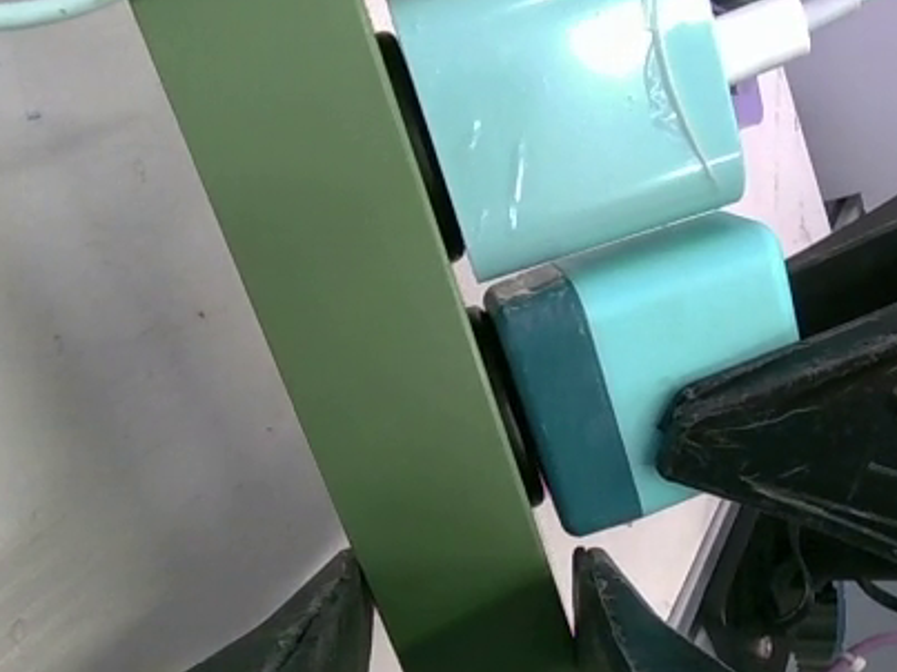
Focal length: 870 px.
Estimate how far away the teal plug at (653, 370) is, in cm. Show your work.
True size ~ 4.3 cm
Edges: (524, 414), (795, 324)
Apparent size = sqrt((795 - 524)**2 + (414 - 324)**2) = 286 px
Depth = focal length * true size / apparent size = 870 * 4.3 / 286 = 13.1 cm
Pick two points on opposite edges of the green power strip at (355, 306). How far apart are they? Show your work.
True size ~ 2.7 cm
Edges: (267, 338), (449, 273)
Apparent size = sqrt((449 - 267)**2 + (338 - 273)**2) = 193 px
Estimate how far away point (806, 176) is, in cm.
55.3
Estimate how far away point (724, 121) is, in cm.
11.8
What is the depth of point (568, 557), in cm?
29.0
